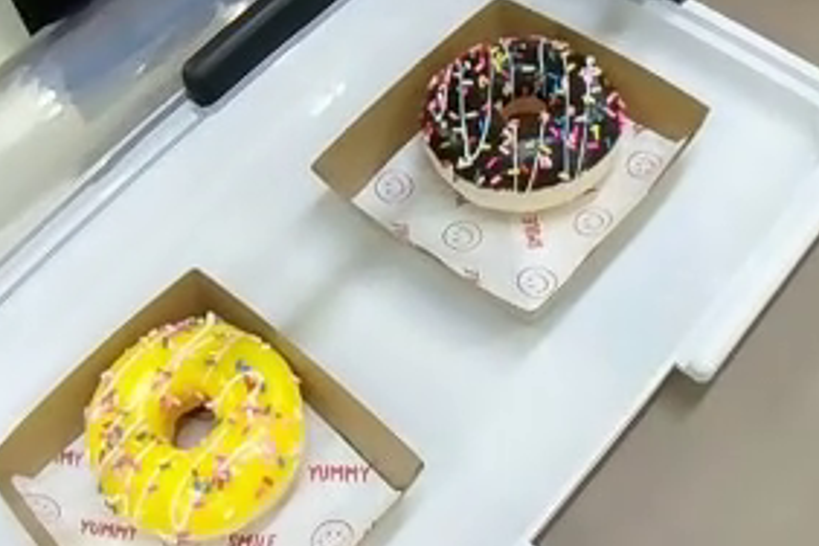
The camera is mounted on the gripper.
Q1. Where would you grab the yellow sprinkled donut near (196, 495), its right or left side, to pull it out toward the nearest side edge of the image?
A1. left

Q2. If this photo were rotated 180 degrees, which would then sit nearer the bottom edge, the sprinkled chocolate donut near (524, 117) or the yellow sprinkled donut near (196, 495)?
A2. the sprinkled chocolate donut

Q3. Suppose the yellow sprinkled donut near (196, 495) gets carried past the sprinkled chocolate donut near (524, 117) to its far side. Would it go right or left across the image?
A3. right

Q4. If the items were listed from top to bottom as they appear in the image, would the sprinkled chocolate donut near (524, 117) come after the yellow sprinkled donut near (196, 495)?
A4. no

